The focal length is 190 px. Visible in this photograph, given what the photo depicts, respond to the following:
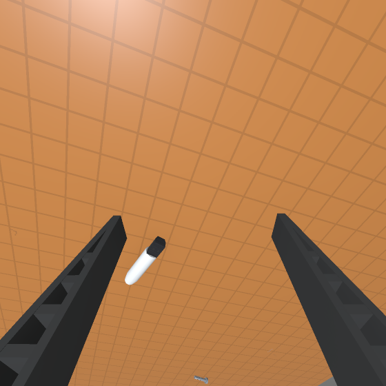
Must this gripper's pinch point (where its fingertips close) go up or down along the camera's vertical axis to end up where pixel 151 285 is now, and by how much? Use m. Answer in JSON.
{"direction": "down", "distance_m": 0.058}

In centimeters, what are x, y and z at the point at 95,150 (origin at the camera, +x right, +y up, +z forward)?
(-5.3, 2.3, 10.5)

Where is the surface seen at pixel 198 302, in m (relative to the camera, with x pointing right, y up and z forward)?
(0.005, -0.098, 0.173)

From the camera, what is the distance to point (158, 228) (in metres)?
0.13

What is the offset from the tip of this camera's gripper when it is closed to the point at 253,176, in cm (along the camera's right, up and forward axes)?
(3.2, 2.9, 0.1)

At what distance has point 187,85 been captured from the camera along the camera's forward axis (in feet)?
0.30

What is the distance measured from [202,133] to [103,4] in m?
0.07

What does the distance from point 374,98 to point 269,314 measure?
186 millimetres

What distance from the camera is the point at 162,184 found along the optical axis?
0.12 m

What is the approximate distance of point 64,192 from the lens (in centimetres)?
11.7

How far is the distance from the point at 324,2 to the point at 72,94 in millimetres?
115

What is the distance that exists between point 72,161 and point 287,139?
119 millimetres

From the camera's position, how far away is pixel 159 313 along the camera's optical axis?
18.0 cm

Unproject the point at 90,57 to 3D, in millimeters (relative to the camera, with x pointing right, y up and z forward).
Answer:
(-45, 60, 85)

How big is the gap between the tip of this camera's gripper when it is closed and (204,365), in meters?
0.23

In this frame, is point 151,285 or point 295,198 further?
point 151,285

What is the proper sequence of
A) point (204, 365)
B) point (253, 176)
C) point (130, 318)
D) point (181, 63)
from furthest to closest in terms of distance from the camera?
point (204, 365) > point (130, 318) > point (253, 176) > point (181, 63)

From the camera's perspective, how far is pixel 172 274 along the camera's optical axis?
0.15 metres

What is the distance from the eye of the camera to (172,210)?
0.12 m

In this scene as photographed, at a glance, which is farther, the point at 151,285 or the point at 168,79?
the point at 151,285

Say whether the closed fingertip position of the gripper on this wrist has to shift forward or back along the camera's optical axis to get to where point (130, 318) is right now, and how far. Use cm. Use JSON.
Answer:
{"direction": "forward", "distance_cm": 7.1}

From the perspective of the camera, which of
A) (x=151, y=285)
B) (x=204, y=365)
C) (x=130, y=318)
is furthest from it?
(x=204, y=365)

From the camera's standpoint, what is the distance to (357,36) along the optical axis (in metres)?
0.08

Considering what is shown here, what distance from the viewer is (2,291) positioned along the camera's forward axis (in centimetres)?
16.2

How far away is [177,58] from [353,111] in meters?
0.09
